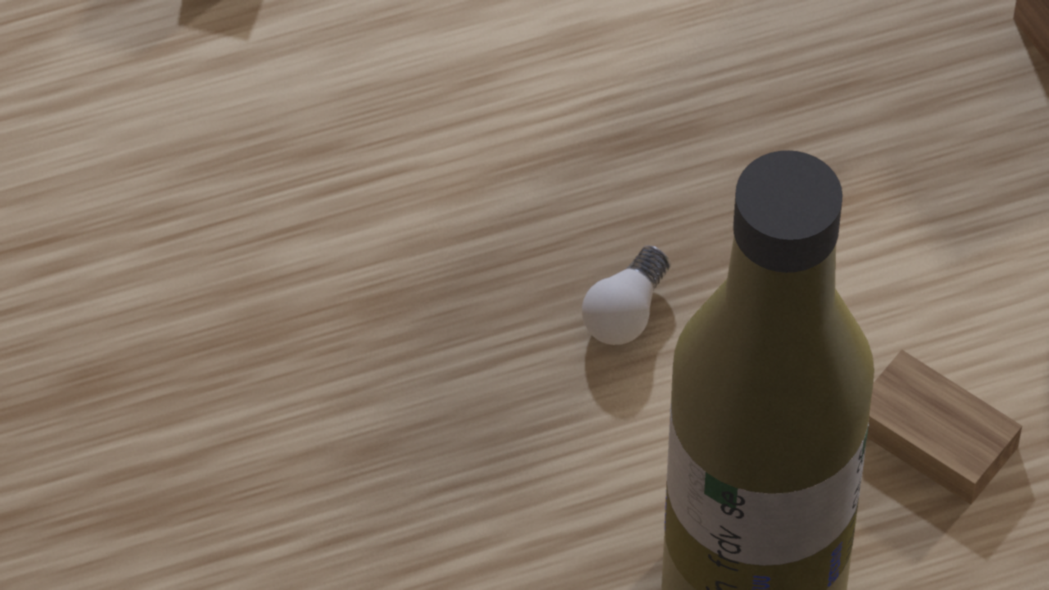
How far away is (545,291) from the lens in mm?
1442

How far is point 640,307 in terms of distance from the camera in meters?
1.417

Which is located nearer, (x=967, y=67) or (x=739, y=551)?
(x=739, y=551)

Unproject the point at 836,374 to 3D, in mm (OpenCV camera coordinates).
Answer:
(91, 23, 1239)

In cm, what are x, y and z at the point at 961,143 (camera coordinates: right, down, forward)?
(15.2, -5.2, 147.4)

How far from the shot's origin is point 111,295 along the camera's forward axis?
144.2 cm

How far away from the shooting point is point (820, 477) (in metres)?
1.266

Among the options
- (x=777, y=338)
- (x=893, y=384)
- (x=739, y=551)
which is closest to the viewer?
(x=777, y=338)

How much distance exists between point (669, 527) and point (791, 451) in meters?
0.093

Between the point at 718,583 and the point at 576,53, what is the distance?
249 mm

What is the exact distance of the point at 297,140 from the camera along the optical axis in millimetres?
1476

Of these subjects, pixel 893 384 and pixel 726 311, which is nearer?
pixel 726 311

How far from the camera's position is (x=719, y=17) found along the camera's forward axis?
4.932 feet

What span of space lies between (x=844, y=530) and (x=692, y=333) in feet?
0.324

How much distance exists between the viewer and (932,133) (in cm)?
147.6

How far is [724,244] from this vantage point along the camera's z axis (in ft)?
4.764

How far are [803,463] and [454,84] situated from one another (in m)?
0.285
